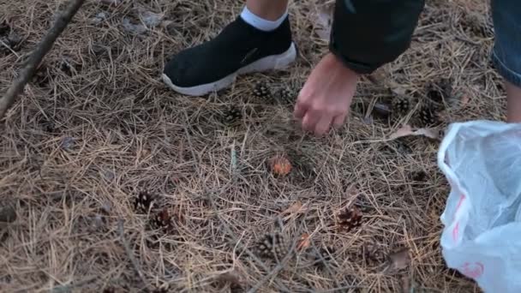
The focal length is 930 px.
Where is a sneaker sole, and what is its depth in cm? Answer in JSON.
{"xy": [230, 79], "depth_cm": 173.5}
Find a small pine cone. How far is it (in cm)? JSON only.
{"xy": [272, 247], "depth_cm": 149.9}
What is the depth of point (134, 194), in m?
1.55
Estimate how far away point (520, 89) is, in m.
1.59
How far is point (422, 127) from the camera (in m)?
1.74
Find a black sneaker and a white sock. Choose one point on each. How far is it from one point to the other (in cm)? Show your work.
Black sneaker: at (230, 57), depth ≈ 170.7 cm
White sock: at (261, 20), depth ≈ 169.6 cm
Offset across the image ≈ 8.8 cm
Depth offset = 170.7 - 169.6 = 1.1 cm
Straight-line distance = √(offset across the image² + depth offset²) = √(8.8² + 1.1²) = 8.9 cm
